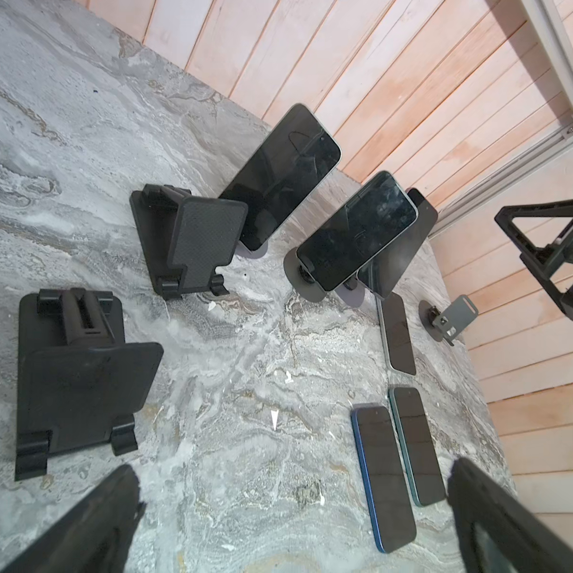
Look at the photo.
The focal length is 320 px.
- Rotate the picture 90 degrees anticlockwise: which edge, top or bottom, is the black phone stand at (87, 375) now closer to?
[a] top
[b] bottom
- b
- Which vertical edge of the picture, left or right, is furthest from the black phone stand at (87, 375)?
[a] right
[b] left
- a
